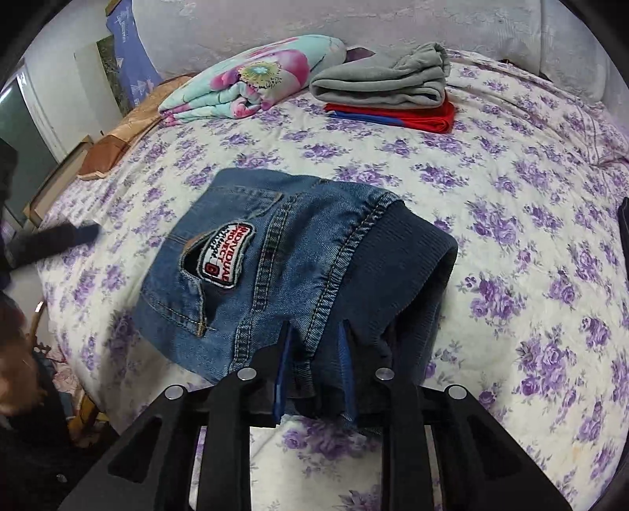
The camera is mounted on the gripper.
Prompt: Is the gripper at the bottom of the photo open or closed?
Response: The gripper is open, with a gap between its two jaws.

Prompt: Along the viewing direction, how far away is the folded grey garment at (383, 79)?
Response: Approximately 27.9 centimeters.

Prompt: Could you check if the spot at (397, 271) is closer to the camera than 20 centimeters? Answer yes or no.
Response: Yes.

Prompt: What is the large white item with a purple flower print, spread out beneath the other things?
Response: A floral bed sheet

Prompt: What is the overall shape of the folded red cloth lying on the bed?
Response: Flat and roughly rectangular

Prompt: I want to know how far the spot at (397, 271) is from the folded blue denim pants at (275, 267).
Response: Approximately 6.1 centimeters.

